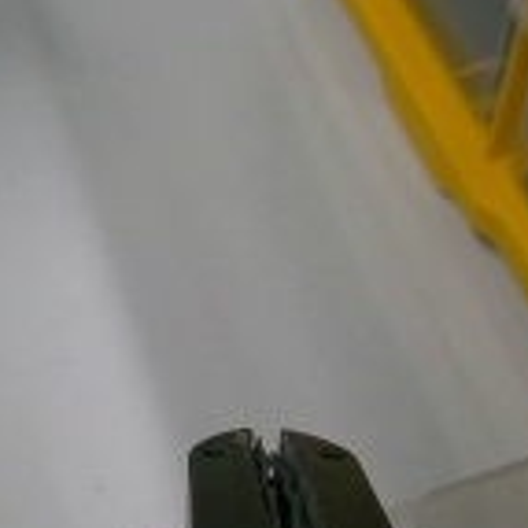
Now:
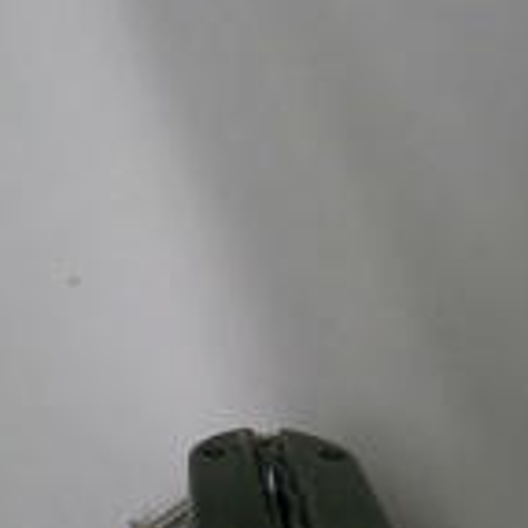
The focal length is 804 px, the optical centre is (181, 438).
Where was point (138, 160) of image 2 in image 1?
[132, 415]
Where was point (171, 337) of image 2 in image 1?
[147, 511]
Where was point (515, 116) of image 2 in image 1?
[323, 399]
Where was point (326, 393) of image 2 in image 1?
out of view
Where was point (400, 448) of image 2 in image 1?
out of view
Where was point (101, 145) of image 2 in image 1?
[113, 406]
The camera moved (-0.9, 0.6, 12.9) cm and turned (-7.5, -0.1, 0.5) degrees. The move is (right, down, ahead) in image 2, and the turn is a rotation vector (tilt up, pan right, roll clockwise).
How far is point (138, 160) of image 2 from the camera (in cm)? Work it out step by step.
Same point in image 1: (132, 415)
Lens distortion: small
With the camera's turn undone = (132, 415) rotated by (7.5, 0.1, -0.5) degrees = (132, 309)
Parallax in y = 309 - 160 = 149 px
Pixels from centre = 309 - 438 = -129 px
Depth = (focal length * move down - pixels from centre * move ahead) / parallax = (804 * 0.6 - (-129) * 12.9) / 149 = (482.4 - (-1664.1)) / 149 = 2146.5 / 149 = 14.4 cm
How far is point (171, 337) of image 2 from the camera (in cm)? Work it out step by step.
Same point in image 1: (147, 511)
Lens distortion: small
With the camera's turn undone = (147, 511) rotated by (7.5, 0.1, -0.5) degrees = (149, 406)
Parallax in y = 406 - 337 = 69 px
Pixels from centre = 406 - 438 = -32 px
Depth = (focal length * move down - pixels from centre * move ahead) / parallax = (804 * 0.6 - (-32) * 12.9) / 69 = (482.4 - (-412.8)) / 69 = 895.2 / 69 = 13.0 cm
